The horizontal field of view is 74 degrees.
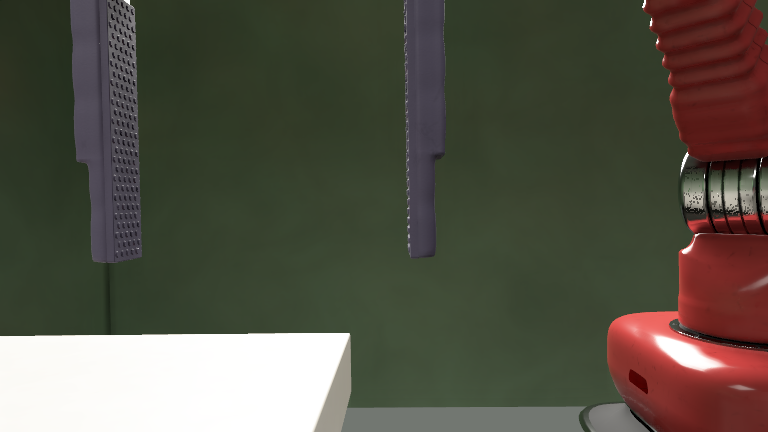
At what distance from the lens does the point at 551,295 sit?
8.182 feet

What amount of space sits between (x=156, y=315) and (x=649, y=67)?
8.940 ft

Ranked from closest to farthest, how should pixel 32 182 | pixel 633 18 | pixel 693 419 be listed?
1. pixel 693 419
2. pixel 32 182
3. pixel 633 18

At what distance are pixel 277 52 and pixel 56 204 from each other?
3.970ft

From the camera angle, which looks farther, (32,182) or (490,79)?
(490,79)

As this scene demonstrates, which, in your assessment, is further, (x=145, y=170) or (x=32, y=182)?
(x=145, y=170)

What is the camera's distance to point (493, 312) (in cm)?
250.3

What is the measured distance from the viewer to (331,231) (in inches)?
99.13

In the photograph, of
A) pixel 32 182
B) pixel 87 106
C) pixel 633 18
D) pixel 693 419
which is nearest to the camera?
pixel 87 106

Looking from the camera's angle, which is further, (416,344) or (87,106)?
(416,344)

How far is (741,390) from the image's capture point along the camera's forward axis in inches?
19.96

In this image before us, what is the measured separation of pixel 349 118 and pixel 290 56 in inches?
16.69

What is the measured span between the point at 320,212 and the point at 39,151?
1.210 meters

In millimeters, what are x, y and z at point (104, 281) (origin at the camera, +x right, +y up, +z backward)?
(-1395, -327, -2529)

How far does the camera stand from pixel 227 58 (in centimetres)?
251.6

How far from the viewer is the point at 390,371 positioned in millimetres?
2523

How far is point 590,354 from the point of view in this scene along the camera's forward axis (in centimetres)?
249.4

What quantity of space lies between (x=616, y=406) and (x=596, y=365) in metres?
1.899

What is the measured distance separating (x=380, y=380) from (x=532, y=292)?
871 millimetres

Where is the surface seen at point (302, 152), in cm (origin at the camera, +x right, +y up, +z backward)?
(-40.4, 31.5, -251.4)

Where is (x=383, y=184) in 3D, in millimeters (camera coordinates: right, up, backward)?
(-2, 156, -2506)

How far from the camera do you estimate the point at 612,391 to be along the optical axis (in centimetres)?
249.5

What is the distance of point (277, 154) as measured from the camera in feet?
8.261
